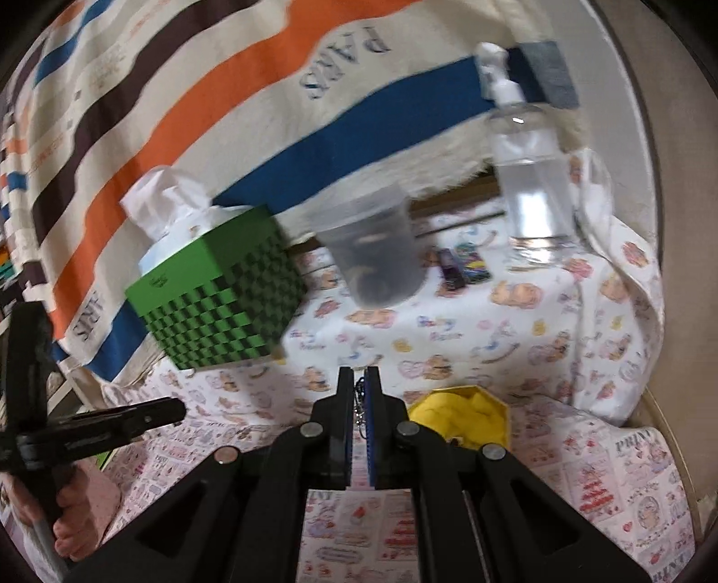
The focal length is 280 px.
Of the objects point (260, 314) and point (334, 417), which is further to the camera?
point (260, 314)

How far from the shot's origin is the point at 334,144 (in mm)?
274

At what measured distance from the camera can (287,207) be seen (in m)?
0.314

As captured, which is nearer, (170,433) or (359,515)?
(359,515)

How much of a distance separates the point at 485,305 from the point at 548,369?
117 mm

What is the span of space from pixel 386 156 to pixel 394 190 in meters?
0.059

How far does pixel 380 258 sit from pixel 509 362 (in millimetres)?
157

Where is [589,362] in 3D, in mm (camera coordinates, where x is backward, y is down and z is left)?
(-192, 65, -222)

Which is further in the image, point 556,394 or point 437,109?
point 556,394

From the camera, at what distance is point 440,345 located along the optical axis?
9.32 inches

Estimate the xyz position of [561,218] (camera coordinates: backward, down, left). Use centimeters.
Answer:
(-20.4, -7.1, -19.0)

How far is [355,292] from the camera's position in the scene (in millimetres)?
263

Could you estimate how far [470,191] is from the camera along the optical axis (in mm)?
303

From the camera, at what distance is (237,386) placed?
0.322 m

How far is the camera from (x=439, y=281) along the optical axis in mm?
262

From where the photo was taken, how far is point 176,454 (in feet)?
1.135

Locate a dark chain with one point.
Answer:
(360, 396)

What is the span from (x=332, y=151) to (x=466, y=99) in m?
0.155
